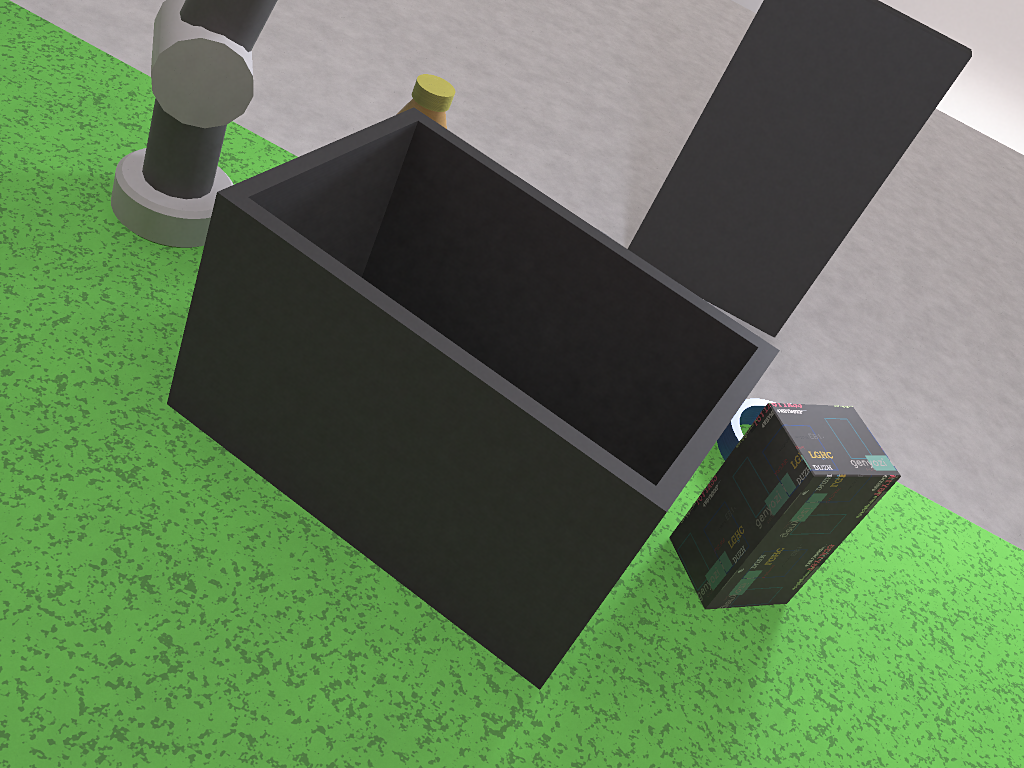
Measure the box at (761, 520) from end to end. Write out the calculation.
True size: about 16.4 cm
Edges: (697, 592), (857, 414)
Apparent size = sqrt((857 - 697)^2 + (592 - 414)^2) = 239 px
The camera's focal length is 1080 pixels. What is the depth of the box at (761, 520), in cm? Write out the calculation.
Distance = focal length * true size / apparent size = 1080 * 16.4 / 239 = 74.1 cm
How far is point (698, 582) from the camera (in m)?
0.754
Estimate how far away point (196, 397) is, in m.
0.684
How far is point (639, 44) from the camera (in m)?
4.120
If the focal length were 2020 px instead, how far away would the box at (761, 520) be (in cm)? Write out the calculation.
Distance = focal length * true size / apparent size = 2020 * 16.4 / 239 = 138.6 cm
